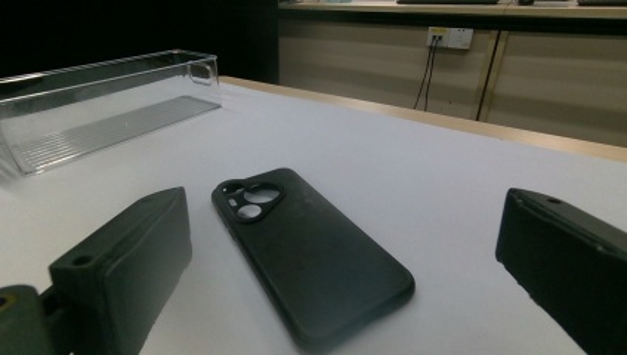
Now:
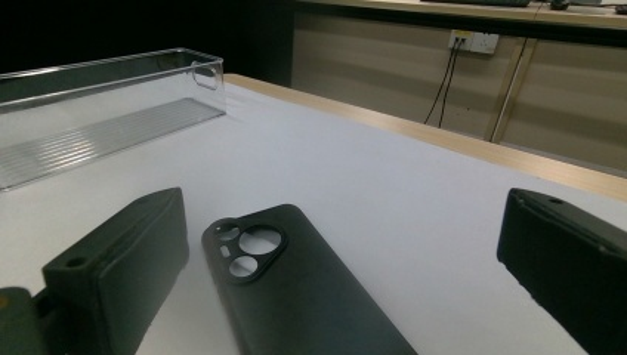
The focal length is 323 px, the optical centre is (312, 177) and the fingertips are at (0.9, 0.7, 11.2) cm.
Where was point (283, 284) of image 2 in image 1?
[283, 224]
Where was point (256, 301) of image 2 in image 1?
[262, 233]
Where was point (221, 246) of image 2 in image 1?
[229, 199]
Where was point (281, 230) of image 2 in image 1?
[279, 185]
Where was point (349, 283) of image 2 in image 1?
[343, 222]
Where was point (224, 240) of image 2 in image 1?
[231, 195]
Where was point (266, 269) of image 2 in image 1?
[269, 212]
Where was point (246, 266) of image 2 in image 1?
[251, 211]
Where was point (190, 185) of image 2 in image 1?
[193, 167]
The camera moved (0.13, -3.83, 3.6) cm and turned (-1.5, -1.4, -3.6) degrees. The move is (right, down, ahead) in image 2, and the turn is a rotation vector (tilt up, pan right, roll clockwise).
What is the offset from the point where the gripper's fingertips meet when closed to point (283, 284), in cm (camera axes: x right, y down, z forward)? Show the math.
Match in image 1: (283, 224)
Lens distortion: small
Corrected for the turn = (283, 224) rotated by (1.5, 1.4, 3.6) degrees = (288, 214)
Disparity in y = 214 − 284 = -70 px
Pixels from centre = 214 − 177 = 37 px
Depth = (focal length × move down − pixels from centre × move ahead) ÷ disparity = (323 × (-3.83) − 37 × 3.6) ÷ (-70) = (-1237.09 − 133.2) ÷ (-70) = -1370.29 ÷ (-70) = 19.6 cm
Right of the camera = (x − centre x) × depth ÷ focal length = (283 − 312) × 19.6 ÷ 323 = -1.8 cm
Down from the camera = (y − centre y) × depth ÷ focal length = (284 − 177) × 19.6 ÷ 323 = 6.5 cm
Offset = (right, down, depth) − fingertips = (-1.8, 6.5, 19.6) − (0.9, 0.7, 11.2) = (-2.7, 5.8, 8.4) cm
Between the fingers? no
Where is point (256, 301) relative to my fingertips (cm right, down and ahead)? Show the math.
Match in image 1: (262, 233)
Lens distortion: small
Corrected for the turn = (262, 233) rotated by (1.5, 1.4, 3.6) degrees = (267, 221)
Disparity in y = 221 − 301 = -80 px
Pixels from centre = 221 − 177 = 44 px
Depth = (focal length × move down − pixels from centre × move ahead) ÷ disparity = (323 × (-3.83) − 44 × 3.6) ÷ (-80) = (-1237.09 − 158.4) ÷ (-80) = -1395.49 ÷ (-80) = 17.4 cm
Right of the camera = (x − centre x) × depth ÷ focal length = (256 − 312) × 17.4 ÷ 323 = -3.0 cm
Down from the camera = (y − centre y) × depth ÷ focal length = (301 − 177) × 17.4 ÷ 323 = 6.7 cm
Offset = (right, down, depth) − fingertips = (-3.0, 6.7, 17.4) − (0.9, 0.7, 11.2) = (-3.9, 6.0, 6.2) cm
Between the fingers? no
